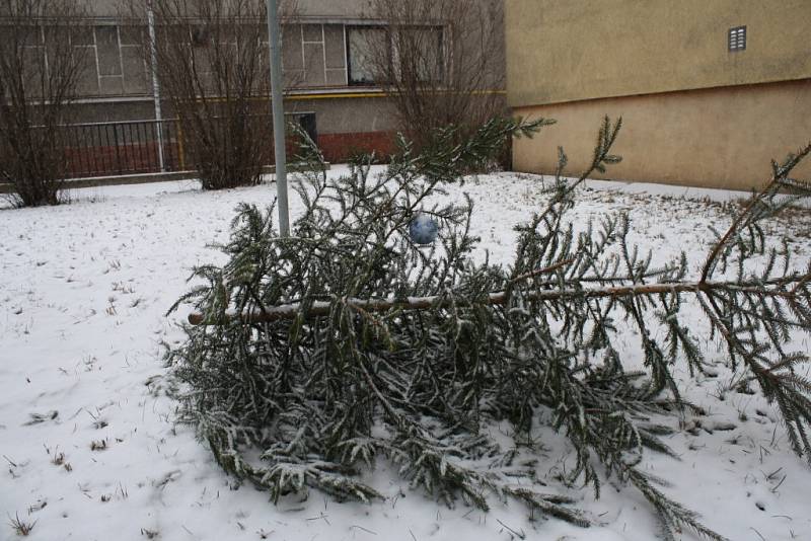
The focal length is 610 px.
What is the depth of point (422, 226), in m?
2.922
